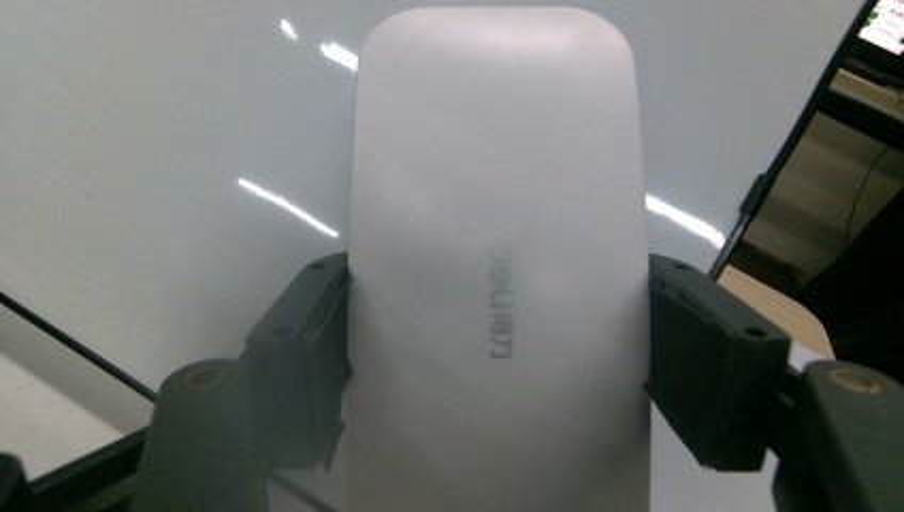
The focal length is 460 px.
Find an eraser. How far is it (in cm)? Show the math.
Location: (495, 214)
Endpoints: (348, 259), (647, 259)
Span in the image = 647 - 348 = 299 px
Real span ~ 5.9 cm
Distance from the camera = focal length * real span / span in the image = 460 * 5.9 / 299 = 9.1 cm
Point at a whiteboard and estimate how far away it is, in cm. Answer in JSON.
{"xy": [160, 129], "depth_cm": 14.7}
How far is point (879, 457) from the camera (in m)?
0.051
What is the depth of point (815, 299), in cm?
128.5
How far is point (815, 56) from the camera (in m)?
0.129
